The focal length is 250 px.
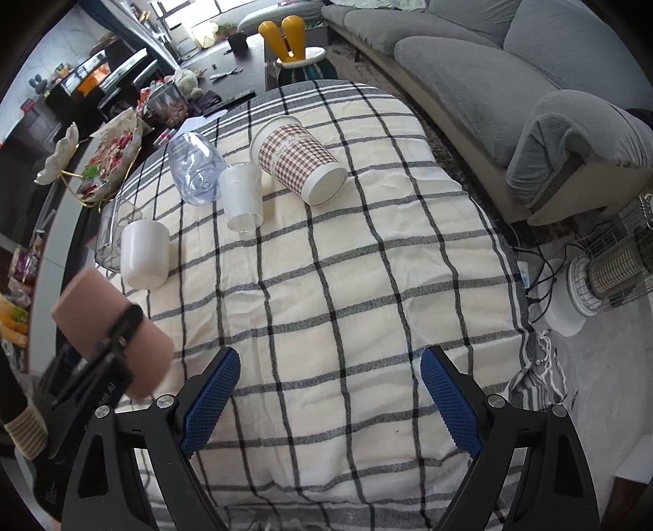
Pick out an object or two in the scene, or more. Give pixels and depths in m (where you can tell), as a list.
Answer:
- plaid cup (300, 157): 0.214 m
- grey sofa (469, 78)
- checked cloth (347, 286): 0.226 m

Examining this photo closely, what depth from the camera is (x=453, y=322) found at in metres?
0.20

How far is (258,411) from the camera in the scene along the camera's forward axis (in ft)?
0.66

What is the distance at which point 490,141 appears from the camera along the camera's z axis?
446 mm

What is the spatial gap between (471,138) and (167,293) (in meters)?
0.78

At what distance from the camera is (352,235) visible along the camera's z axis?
0.24 metres

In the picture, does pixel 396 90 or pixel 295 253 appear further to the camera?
pixel 396 90

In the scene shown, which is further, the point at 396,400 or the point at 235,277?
the point at 235,277

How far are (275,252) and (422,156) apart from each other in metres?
0.20

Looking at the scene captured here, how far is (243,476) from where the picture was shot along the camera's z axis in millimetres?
181

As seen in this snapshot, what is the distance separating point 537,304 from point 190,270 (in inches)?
33.72

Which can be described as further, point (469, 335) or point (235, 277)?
point (235, 277)

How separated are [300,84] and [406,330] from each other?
44.0 cm

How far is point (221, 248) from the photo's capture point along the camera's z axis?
0.26 metres

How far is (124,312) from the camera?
0.464 feet

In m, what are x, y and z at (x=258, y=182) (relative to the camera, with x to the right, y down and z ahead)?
(-0.077, -0.106, 0.249)

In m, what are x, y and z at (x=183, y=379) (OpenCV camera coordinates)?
(-0.158, 0.105, 0.222)

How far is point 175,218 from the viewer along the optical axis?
296mm
